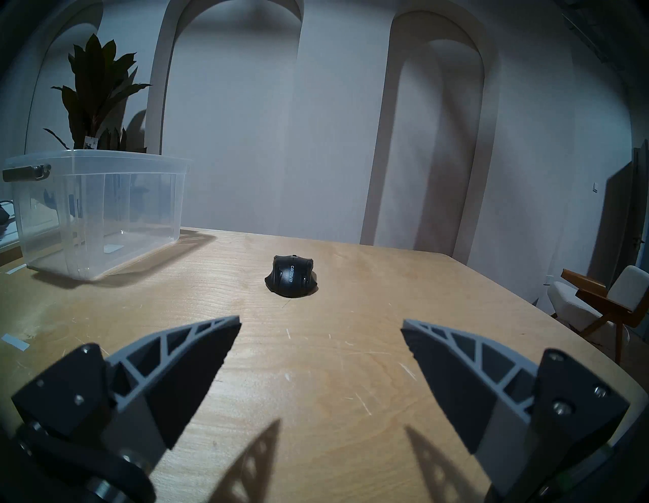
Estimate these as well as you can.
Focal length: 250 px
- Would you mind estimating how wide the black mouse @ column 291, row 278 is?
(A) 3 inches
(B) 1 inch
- A
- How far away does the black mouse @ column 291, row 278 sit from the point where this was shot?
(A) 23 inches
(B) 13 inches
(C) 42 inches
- B
